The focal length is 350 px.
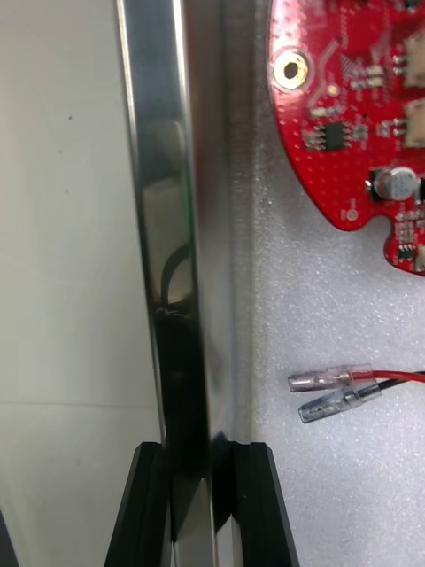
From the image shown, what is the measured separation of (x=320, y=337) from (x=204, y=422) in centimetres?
3.9

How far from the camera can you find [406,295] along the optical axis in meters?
0.09

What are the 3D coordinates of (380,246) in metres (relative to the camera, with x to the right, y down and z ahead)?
(0.043, -0.009, 0.085)

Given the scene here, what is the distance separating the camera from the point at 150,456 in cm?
8.8

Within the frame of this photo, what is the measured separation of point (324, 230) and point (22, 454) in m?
0.13

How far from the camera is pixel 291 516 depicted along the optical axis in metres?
0.11

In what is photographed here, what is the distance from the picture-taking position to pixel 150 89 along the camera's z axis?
55 mm

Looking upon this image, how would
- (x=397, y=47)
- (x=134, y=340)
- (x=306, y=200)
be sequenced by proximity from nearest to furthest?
(x=397, y=47) → (x=306, y=200) → (x=134, y=340)

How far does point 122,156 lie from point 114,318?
4.6 centimetres

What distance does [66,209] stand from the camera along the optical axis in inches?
3.81

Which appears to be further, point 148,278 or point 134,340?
point 134,340

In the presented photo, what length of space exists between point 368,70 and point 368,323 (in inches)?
2.28

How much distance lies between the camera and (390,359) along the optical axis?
0.303 feet

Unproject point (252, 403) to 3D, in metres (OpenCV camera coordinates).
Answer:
(0.014, 0.035, 0.102)

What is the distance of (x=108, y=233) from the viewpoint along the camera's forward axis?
9.7cm

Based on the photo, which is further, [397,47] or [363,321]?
[363,321]

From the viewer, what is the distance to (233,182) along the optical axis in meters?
0.09
